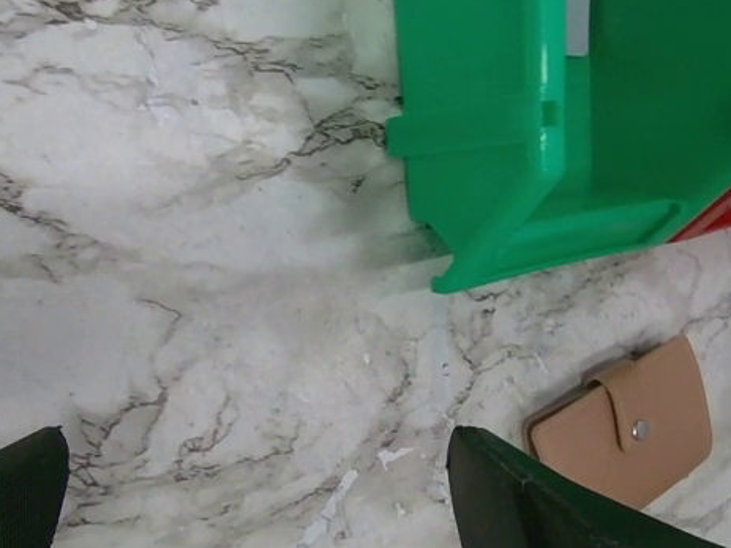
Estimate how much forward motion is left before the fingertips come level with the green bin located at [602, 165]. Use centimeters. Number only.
17.4

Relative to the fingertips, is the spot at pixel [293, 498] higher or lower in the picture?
lower

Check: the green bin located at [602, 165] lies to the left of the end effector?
no

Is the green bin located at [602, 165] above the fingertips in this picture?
yes

